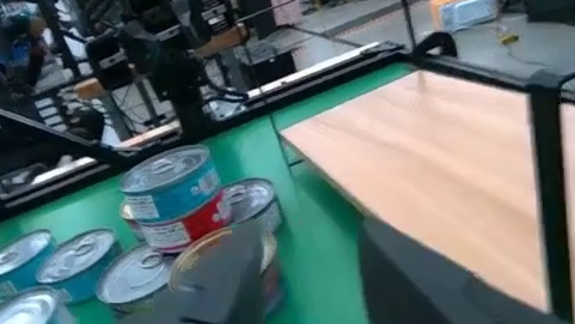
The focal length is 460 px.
Judging by depth only, is pixel (454, 142) nearer to the viewer than pixel (505, 19)?
A: No B: Yes
=> B
From the camera, how far is pixel (444, 307)?
A: 4.7 inches B: 2.6 inches
=> B
What distance is pixel (280, 213) from the camera at?
A: 17.8 inches B: 30.2 inches C: 6.1 inches D: 10.4 inches
=> A
Estimate how far from the lens pixel (245, 100) is.
A: 53.3 inches B: 18.8 inches C: 11.2 inches D: 31.7 inches
=> D
Compute the depth of pixel (394, 276) in camera coordinates.
A: 7.1 inches B: 3.3 inches C: 33.5 inches D: 15.4 inches
=> B
distance from pixel (505, 19) to pixel (229, 65)?
A: 204.7 inches B: 94.9 inches
=> B
Estimate the real-world distance between pixel (394, 276) and pixel (454, 142).
A: 18.4 inches B: 13.2 inches C: 9.4 inches
=> B
